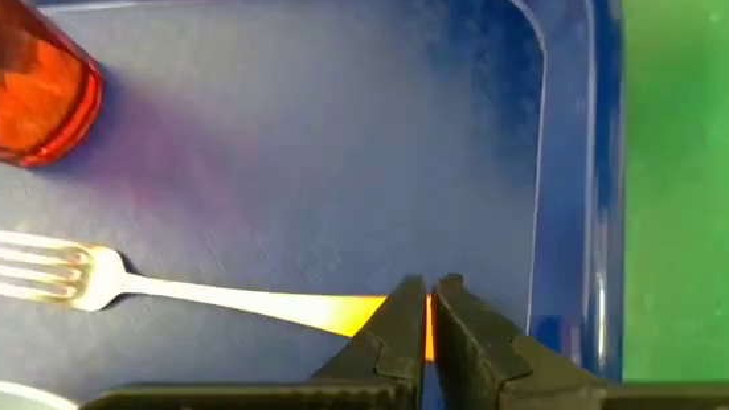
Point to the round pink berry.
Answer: I can't find the round pink berry in this picture.
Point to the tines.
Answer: (15, 267)
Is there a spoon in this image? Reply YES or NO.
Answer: NO.
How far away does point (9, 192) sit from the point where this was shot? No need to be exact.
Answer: It's 22cm away.
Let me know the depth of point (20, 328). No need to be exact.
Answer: Approximately 20cm.
